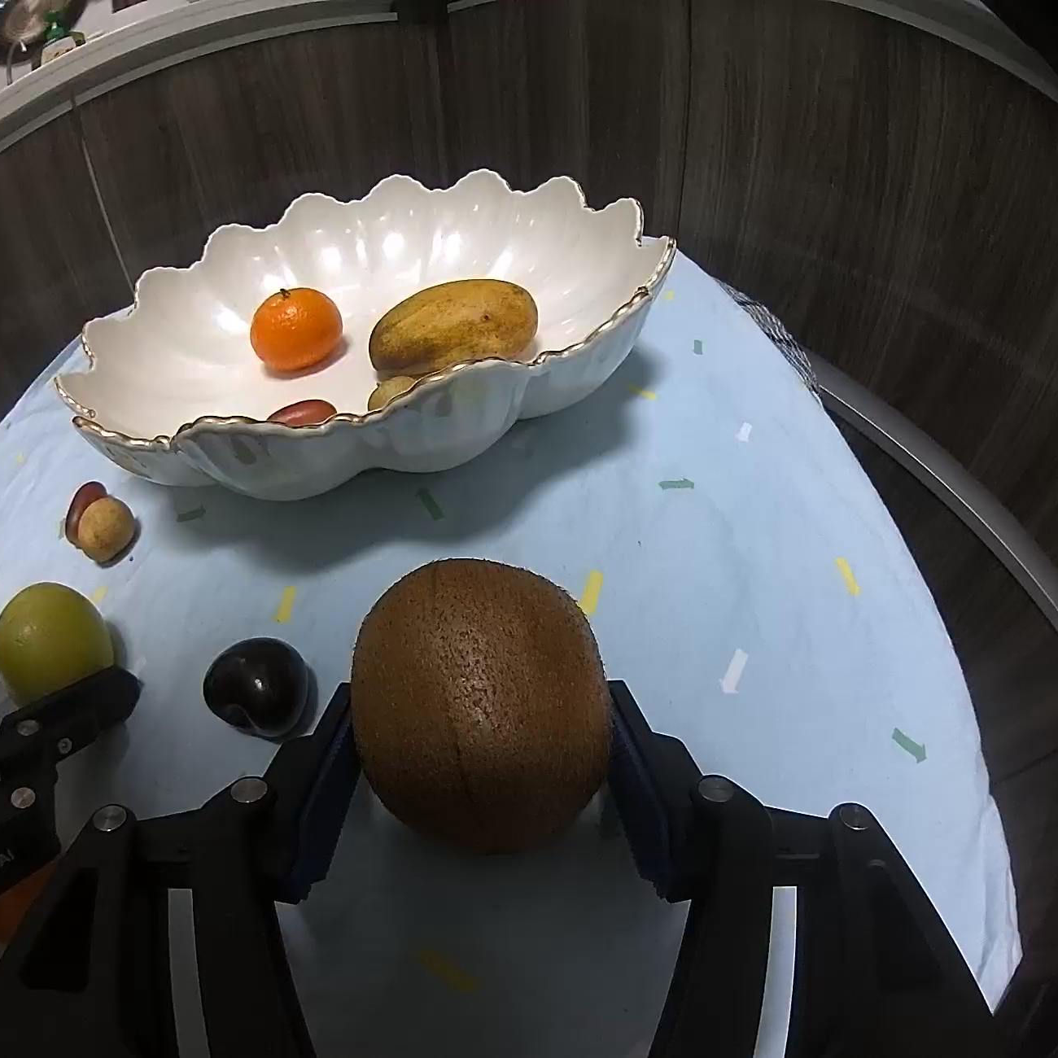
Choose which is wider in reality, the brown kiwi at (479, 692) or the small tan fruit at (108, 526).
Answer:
brown kiwi
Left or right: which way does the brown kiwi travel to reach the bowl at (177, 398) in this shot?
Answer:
left
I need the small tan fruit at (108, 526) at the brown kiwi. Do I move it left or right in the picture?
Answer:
right
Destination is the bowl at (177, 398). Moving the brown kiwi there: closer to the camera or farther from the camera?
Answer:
farther
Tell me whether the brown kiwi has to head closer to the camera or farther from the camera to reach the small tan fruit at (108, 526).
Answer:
farther
